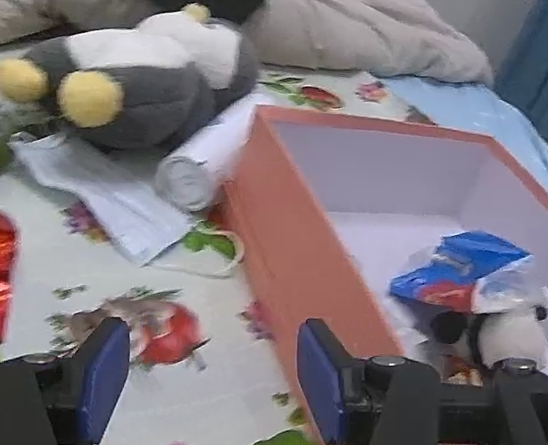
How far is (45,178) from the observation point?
514 millimetres

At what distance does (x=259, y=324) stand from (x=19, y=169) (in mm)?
270

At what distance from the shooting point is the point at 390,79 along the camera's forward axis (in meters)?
1.02

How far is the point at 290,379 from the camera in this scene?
44.8 centimetres

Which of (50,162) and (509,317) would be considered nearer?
(509,317)

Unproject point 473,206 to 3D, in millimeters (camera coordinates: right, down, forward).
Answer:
(238, -18, 689)

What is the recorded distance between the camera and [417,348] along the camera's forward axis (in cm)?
50.0

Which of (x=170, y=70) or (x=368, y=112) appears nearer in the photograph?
(x=170, y=70)

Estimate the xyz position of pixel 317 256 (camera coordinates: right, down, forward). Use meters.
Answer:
(0.031, 0.024, 0.427)

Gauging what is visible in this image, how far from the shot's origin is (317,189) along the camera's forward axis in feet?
2.03

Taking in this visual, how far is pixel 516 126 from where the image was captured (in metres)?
1.08

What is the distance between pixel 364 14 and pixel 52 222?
75.6 centimetres

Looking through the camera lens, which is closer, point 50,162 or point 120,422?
point 120,422

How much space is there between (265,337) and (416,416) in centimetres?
40.0

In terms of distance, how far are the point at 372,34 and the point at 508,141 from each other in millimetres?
306

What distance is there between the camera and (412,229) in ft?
2.20

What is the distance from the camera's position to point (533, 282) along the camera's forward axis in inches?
17.79
